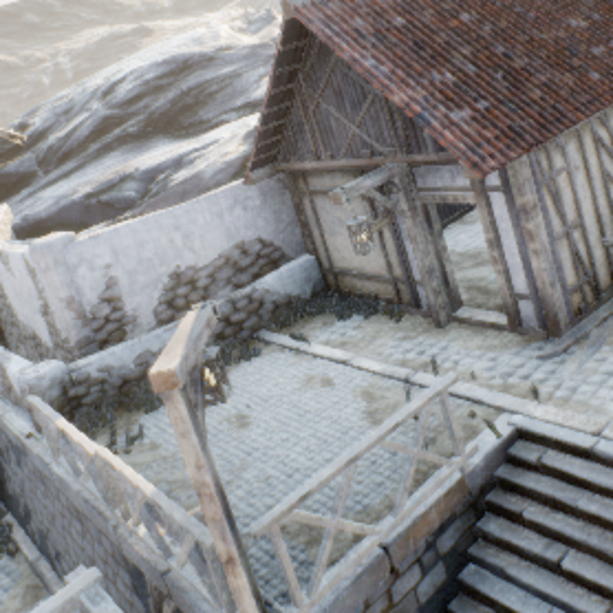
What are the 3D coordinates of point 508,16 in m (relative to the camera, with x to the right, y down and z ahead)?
(3.64, -5.19, 11.83)

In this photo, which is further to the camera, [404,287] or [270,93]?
[404,287]

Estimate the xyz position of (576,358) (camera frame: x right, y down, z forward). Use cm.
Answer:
(382, 65, 1032)

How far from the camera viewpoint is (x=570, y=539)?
8398mm

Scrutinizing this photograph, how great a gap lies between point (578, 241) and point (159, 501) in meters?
7.08

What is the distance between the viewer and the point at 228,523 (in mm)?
6983

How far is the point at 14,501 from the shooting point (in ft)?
55.5

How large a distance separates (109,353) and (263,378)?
116 inches

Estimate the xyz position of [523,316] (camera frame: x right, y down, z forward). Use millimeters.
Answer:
(3389, 76, 11243)

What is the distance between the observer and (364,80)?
36.1 feet

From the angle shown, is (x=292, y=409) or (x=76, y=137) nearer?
(x=292, y=409)

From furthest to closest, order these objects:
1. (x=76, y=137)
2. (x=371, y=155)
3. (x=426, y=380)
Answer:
(x=76, y=137) → (x=371, y=155) → (x=426, y=380)

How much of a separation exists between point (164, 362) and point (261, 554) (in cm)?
325

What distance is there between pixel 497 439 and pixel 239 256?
7.11 metres

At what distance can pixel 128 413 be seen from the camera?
43.5 ft

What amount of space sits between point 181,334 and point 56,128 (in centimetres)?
2476

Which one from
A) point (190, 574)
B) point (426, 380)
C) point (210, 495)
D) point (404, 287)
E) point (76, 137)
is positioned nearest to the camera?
point (210, 495)

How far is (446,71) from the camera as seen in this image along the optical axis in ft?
34.3

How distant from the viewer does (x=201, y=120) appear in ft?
84.0

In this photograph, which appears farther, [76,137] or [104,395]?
[76,137]

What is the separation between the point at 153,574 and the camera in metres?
9.41

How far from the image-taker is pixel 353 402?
36.6 ft

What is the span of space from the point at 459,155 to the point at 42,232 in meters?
16.7
